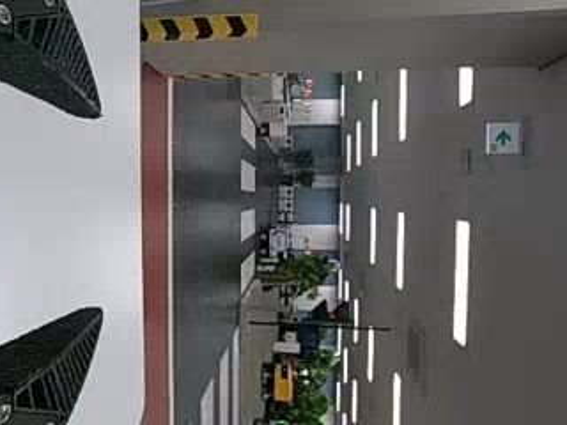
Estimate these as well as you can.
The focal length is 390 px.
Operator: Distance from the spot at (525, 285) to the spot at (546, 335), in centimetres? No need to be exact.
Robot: ~38 centimetres
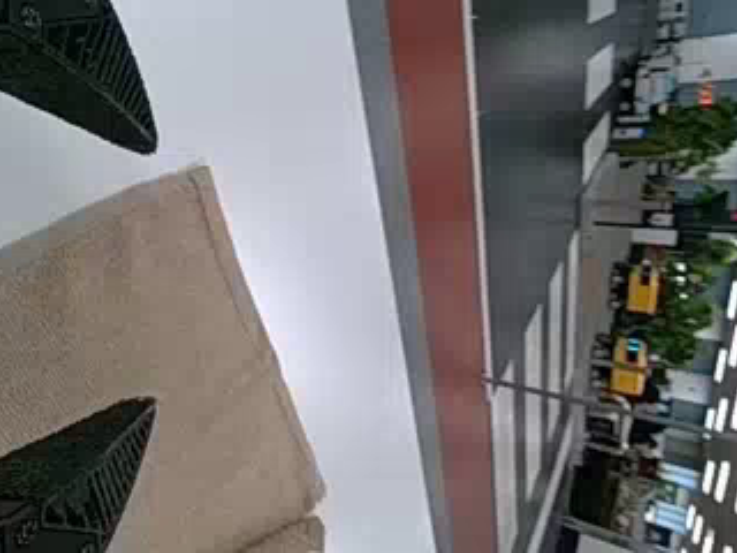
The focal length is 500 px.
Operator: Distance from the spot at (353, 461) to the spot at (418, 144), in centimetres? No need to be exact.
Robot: ~203 centimetres
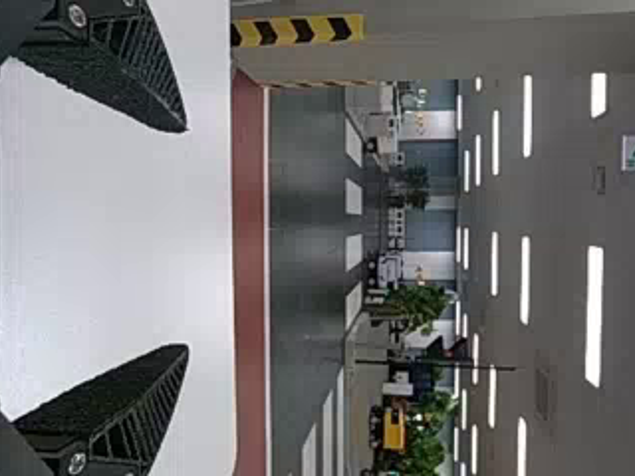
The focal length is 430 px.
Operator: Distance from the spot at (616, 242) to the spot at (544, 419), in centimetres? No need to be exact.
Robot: ~297 centimetres
